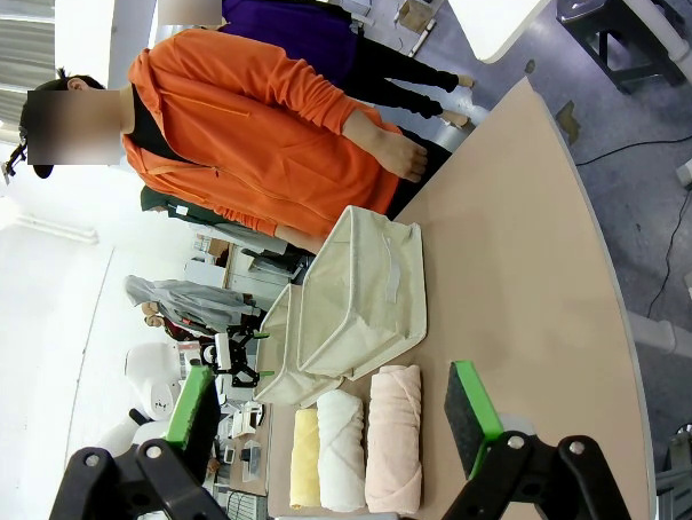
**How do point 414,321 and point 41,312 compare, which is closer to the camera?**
Point 414,321.

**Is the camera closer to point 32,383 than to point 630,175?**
No.

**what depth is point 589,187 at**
Around 1.35 m.

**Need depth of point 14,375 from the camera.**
Around 3.76 m.

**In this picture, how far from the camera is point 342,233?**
Around 0.74 m.

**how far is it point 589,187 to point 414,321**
Around 1.14 m.

